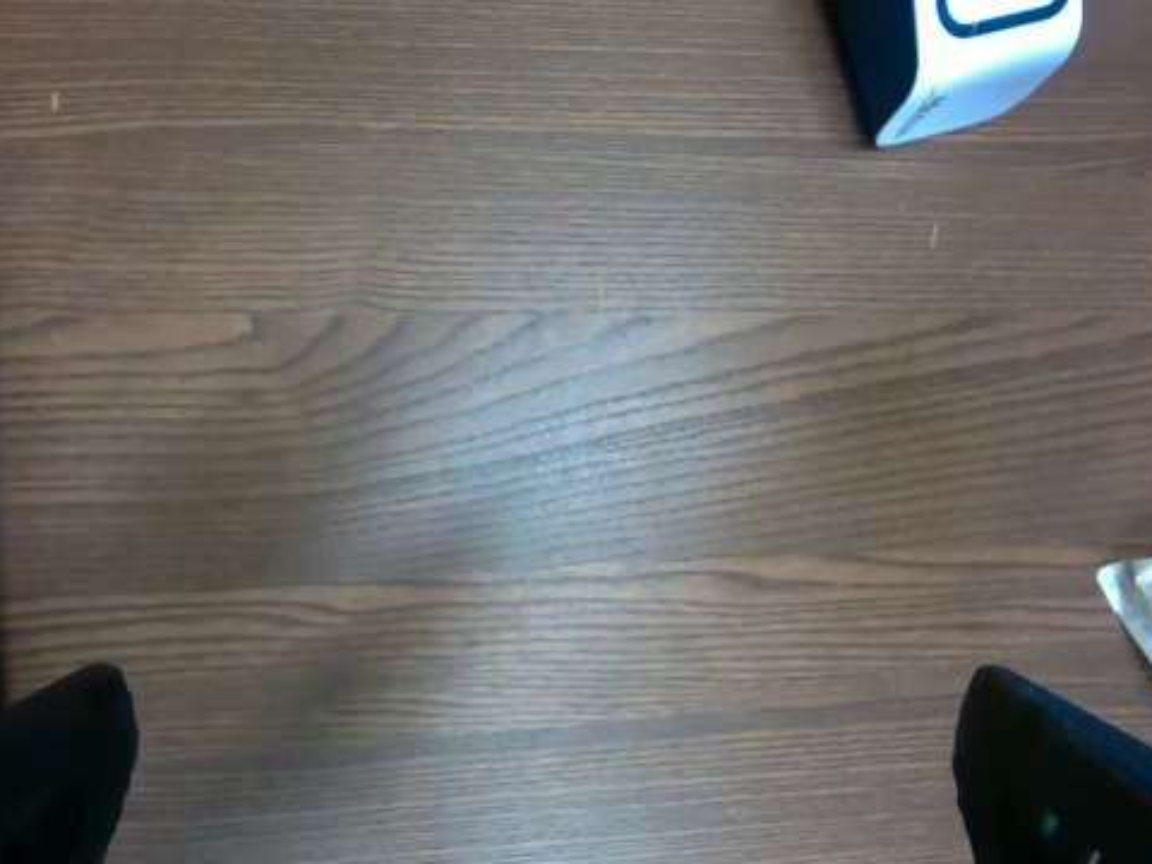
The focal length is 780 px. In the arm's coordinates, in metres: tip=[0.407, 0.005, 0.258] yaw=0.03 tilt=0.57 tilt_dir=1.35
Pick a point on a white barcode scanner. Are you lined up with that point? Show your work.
White barcode scanner: pixel (949, 58)
Going straight down, the gripper lands at: (438, 563)
Gap right in the image ≈ 0.219 m
Gap up in the image ≈ 0.229 m
Image right, in the arm's axes = (cos(yaw), sin(yaw)) = (cos(0.03), sin(0.03)) = (1.000, 0.030)
Image up, in the arm's axes = (-sin(yaw), cos(yaw)) = (-0.030, 1.000)
Move = gap right × image right + gap up × image up = 0.219 × (1.000, 0.030) + 0.229 × (-0.030, 1.000) = (0.212, 0.236) m
Target = tip + move = (0.407, 0.005) + (0.212, 0.236) = (0.619, 0.241) m
Length of the move = √(0.212² + 0.236²) = 0.317 m
Lined up (within 0.02 m)? 0.317 ≥ 0.02, so no
